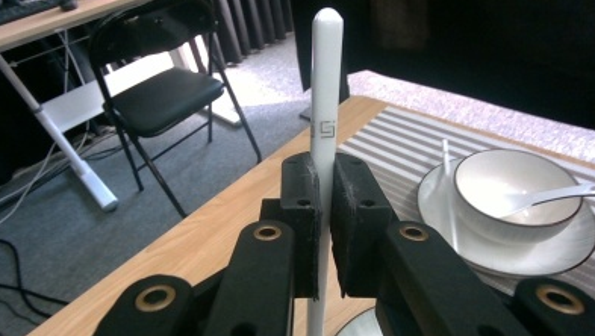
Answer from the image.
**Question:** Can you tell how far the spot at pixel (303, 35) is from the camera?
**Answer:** ~1.42 m

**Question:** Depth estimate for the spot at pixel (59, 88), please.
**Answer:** ~1.61 m

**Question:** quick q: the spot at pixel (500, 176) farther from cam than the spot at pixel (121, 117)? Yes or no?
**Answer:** no

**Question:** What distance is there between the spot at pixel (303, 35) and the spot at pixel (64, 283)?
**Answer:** ~1.34 m

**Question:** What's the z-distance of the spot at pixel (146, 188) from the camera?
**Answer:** ~1.48 m

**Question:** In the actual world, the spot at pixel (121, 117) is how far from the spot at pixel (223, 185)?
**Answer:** ~0.50 m

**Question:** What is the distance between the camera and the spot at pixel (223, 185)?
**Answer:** ~1.41 m

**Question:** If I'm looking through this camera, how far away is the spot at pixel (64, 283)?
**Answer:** ~1.15 m

